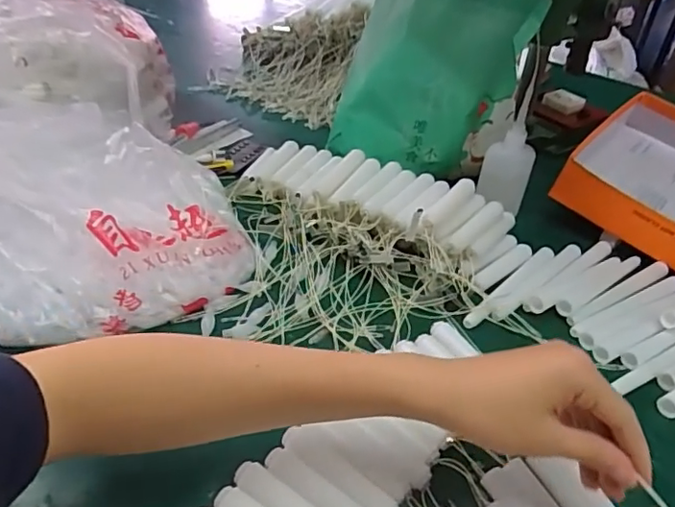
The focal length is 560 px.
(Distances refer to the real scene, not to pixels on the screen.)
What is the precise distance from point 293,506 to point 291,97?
68.4 cm

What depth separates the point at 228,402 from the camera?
0.301 metres

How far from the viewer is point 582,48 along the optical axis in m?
0.755

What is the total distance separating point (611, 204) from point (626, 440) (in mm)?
346

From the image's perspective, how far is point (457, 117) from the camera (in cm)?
61.7

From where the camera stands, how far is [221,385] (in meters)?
0.301

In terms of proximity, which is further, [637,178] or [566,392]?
[637,178]

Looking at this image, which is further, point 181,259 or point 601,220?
point 601,220

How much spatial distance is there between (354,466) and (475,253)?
26.1 centimetres

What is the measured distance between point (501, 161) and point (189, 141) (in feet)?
1.324

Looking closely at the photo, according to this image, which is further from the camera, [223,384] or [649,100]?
[649,100]

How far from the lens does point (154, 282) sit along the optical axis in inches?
19.11

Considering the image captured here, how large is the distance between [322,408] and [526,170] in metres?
0.403

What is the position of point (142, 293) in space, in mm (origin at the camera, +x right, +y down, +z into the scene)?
(-162, 34, 479)

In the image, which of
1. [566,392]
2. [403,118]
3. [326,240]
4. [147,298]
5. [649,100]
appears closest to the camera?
[566,392]

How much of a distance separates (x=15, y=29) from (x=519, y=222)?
1.692 ft

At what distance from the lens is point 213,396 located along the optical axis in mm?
301

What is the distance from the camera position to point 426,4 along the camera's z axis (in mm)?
580

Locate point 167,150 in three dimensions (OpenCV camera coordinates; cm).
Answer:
(-16.4, -9.9, 56.1)

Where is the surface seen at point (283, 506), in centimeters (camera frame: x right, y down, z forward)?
(-3.3, 15.5, 33.9)

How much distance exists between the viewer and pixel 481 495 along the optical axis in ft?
1.162

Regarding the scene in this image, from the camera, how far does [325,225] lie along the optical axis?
1.882 ft

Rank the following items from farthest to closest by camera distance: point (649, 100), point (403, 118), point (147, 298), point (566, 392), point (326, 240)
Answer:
1. point (649, 100)
2. point (403, 118)
3. point (326, 240)
4. point (147, 298)
5. point (566, 392)
